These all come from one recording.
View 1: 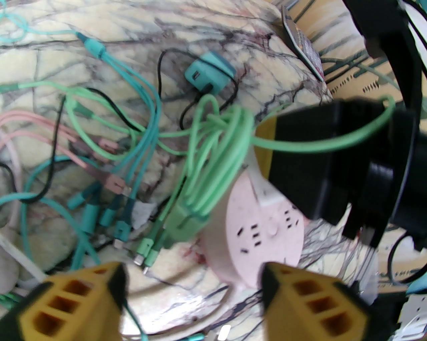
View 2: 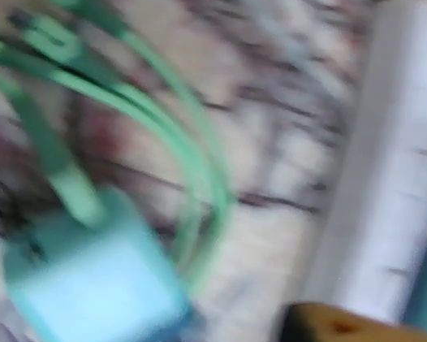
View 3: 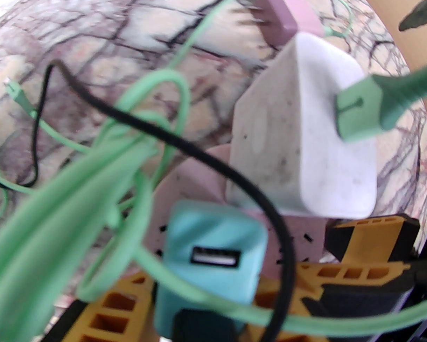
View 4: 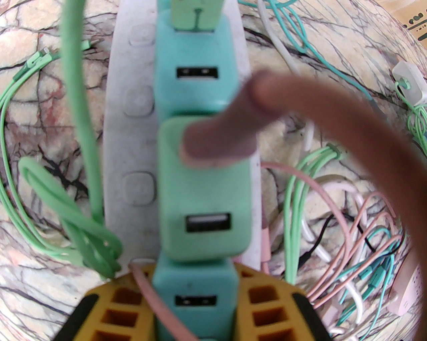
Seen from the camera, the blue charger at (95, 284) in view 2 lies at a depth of 13.3 centimeters.
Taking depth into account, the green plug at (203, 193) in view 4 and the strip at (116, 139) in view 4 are 5.4 centimeters apart.
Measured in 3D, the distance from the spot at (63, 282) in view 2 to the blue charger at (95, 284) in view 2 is 0.8 centimeters.
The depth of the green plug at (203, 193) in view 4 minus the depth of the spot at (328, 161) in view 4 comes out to -8.8 centimeters.
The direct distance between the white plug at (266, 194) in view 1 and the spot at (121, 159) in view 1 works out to 11.0 centimeters.
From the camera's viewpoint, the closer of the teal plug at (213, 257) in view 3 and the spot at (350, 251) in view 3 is the teal plug at (213, 257) in view 3.
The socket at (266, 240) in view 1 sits 14.9 centimeters from the camera.
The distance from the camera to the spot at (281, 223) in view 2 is 19.3 centimeters.
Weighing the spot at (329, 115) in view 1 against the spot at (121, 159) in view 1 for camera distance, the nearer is the spot at (329, 115) in view 1.
